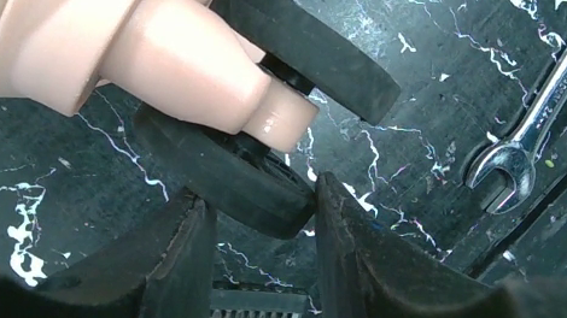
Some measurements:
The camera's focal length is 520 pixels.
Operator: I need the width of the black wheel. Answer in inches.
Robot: 0.7 inches.
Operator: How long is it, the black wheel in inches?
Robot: 1.8 inches.
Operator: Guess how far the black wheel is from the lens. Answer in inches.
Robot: 4.6 inches.
